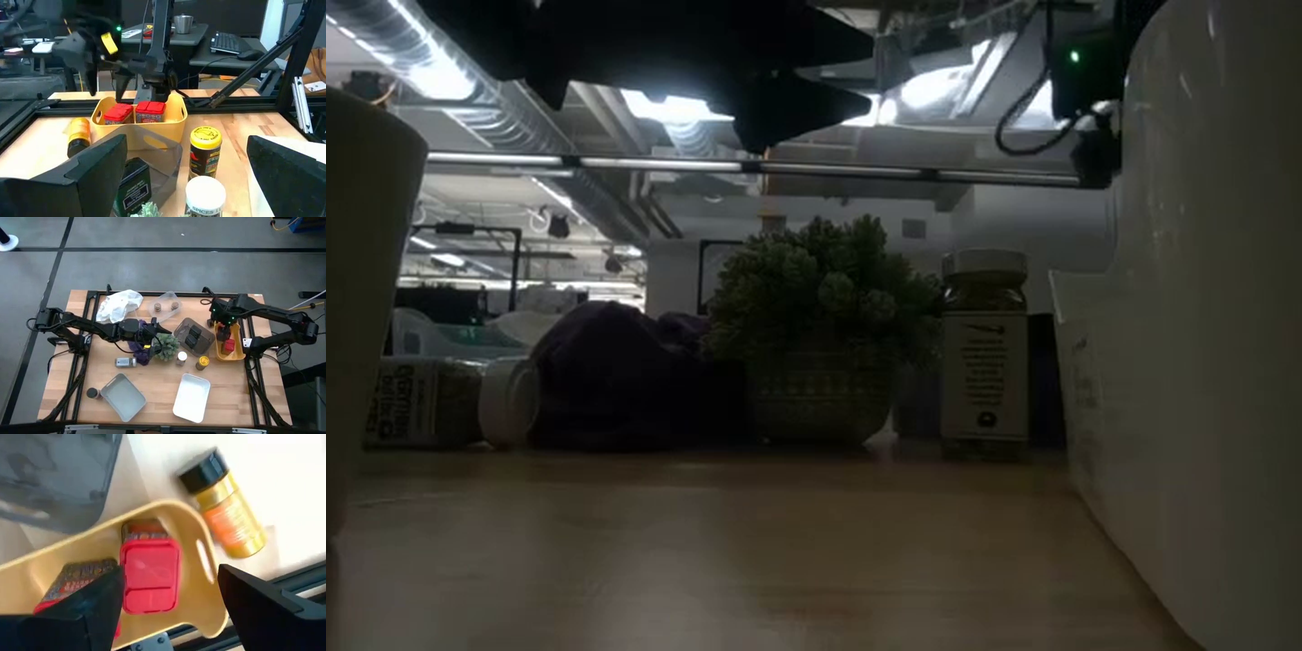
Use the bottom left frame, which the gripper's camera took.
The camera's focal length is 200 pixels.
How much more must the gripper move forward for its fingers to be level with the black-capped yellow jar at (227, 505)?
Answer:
91 mm more.
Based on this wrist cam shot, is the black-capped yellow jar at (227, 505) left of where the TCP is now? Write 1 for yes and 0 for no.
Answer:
0
